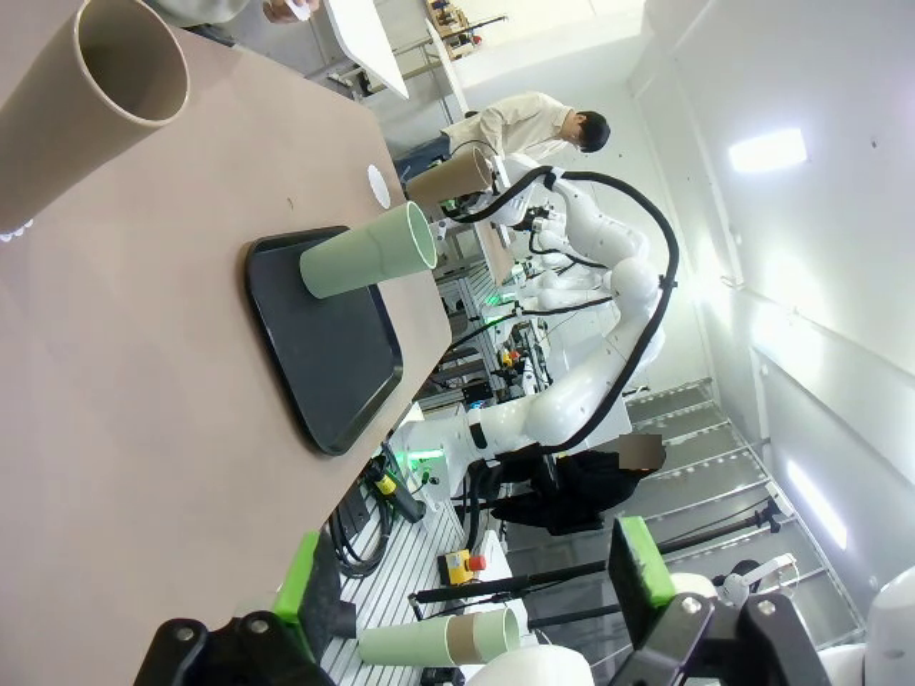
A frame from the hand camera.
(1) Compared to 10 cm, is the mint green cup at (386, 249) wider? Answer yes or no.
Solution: no
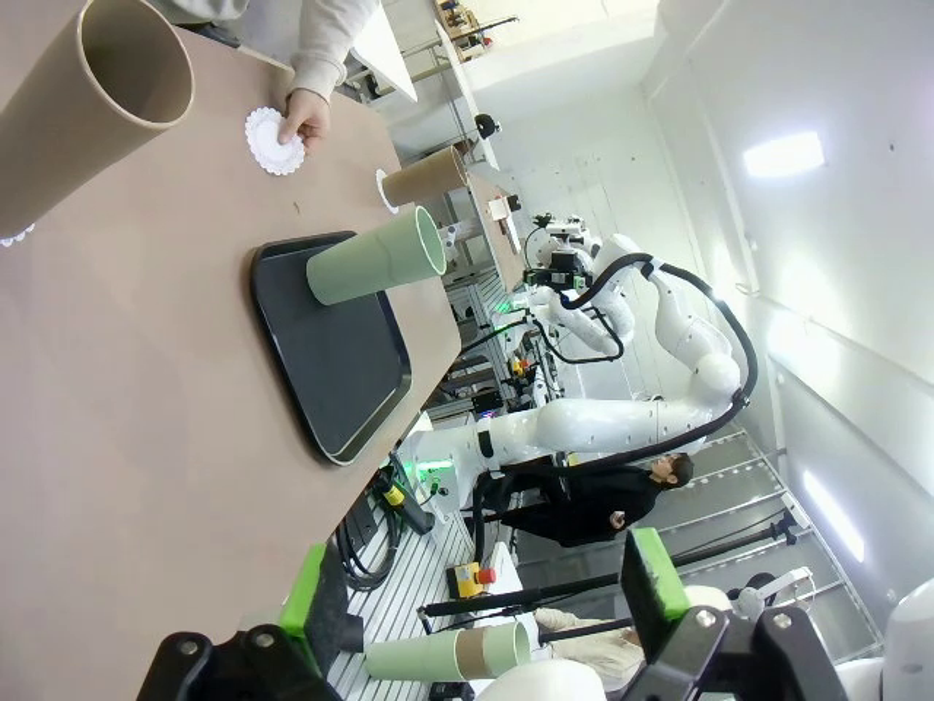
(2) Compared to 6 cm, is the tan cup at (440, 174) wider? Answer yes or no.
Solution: yes
